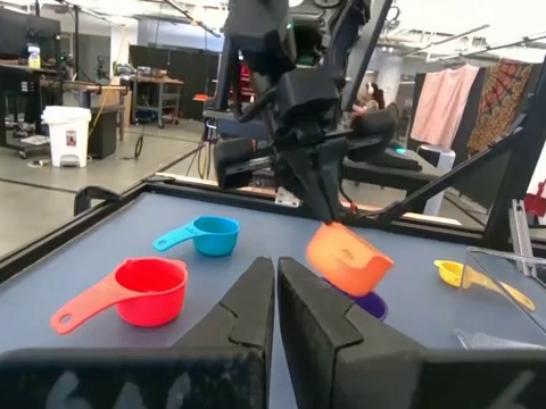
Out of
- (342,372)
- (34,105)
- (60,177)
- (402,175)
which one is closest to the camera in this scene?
(342,372)

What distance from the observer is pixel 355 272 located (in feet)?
1.097

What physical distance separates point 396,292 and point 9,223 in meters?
2.890

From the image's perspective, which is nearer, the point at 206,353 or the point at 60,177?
the point at 206,353

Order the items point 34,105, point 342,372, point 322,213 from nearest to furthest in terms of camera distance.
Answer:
1. point 342,372
2. point 322,213
3. point 34,105

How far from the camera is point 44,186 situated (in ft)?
11.007

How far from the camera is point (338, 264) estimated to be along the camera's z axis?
33.8cm

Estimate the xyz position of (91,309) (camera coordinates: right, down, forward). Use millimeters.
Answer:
(-162, 94, 314)

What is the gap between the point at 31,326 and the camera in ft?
1.086

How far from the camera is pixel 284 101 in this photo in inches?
13.19

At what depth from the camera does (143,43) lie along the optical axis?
510.1 centimetres

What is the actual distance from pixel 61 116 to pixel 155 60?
181.0 cm

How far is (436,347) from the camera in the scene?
0.413 m

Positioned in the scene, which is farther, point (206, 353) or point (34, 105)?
point (34, 105)

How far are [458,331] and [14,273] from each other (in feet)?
1.756

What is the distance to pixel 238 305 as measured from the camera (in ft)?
0.240

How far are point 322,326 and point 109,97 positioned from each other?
16.568ft

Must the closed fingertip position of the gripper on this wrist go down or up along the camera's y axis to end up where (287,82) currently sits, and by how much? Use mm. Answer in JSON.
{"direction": "up", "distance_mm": 127}

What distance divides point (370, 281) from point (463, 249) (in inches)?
19.90

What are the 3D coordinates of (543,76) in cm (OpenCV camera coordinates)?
(47.9, -22.8, 69.5)

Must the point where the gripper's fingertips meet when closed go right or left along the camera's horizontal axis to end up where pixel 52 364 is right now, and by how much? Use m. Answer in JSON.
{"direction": "left", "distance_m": 0.022}

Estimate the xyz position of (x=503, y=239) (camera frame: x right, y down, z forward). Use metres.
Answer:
(0.460, 0.070, 0.773)

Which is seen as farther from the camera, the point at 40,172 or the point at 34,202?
the point at 40,172

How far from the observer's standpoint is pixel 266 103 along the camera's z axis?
383 mm

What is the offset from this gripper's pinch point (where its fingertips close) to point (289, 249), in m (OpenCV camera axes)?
(0.025, 0.054, 0.507)

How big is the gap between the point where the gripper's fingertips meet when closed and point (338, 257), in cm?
23.8

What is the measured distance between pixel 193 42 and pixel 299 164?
5347mm
